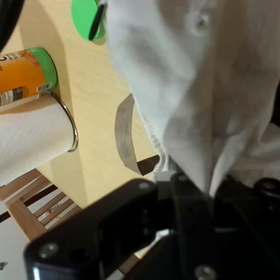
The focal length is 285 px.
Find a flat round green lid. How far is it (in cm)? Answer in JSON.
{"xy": [83, 17], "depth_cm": 42.4}
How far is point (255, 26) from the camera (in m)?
0.126
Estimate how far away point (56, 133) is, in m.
0.600
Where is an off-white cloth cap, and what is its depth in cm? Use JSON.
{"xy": [197, 82], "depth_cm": 12.1}
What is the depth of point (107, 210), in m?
0.104
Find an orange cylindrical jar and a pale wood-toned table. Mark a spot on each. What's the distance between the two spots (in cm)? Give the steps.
Orange cylindrical jar: pixel (20, 79), depth ≈ 53.2 cm
Pale wood-toned table: pixel (88, 105), depth ≈ 55.1 cm
Offset across the image ≈ 13.2 cm
Depth offset = 55.1 − 53.2 = 1.9 cm
Distance = √(offset across the image² + depth offset²) = √(13.2² + 1.9²) = 13.3 cm
